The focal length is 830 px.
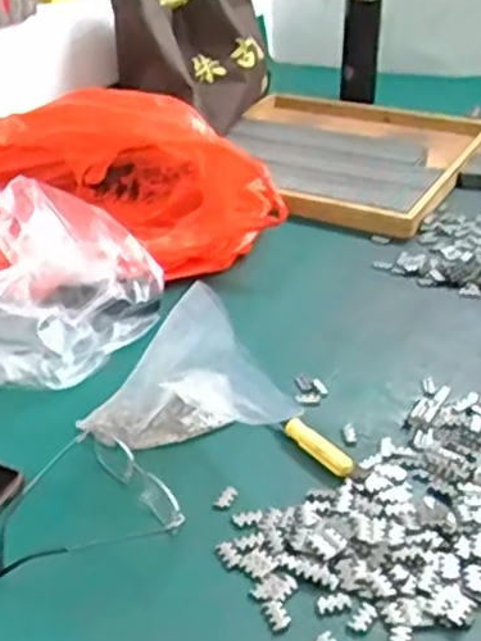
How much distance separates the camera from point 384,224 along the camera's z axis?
1000mm

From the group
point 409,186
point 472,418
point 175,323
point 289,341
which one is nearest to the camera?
point 175,323

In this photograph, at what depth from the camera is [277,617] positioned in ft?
1.788

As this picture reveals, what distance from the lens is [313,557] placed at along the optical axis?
1.904ft

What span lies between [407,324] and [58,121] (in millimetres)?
517

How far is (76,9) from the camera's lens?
115.2 centimetres

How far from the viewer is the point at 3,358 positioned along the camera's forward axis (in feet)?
2.479

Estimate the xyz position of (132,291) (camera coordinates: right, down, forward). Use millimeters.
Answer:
(-107, -29, 822)

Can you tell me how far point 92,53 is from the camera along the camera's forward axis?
3.918 feet

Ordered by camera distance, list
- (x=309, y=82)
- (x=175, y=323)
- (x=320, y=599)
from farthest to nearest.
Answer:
(x=309, y=82) → (x=175, y=323) → (x=320, y=599)

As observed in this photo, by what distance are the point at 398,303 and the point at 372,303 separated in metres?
0.028

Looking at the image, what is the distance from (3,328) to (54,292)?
0.076 m

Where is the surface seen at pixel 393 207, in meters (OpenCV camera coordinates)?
(0.187, -0.139, 1.014)

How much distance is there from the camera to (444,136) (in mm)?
1226

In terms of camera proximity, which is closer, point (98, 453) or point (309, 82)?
point (98, 453)

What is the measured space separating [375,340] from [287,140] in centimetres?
53.0

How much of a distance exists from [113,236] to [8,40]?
0.360 metres

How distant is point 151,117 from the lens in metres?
1.006

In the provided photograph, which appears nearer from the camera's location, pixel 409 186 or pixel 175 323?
pixel 175 323

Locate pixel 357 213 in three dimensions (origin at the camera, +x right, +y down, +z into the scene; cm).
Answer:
(14.3, -13.1, 101.4)

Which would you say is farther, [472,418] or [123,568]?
[472,418]

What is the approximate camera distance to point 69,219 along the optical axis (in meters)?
0.917

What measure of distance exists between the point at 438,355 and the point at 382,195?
30.7 cm
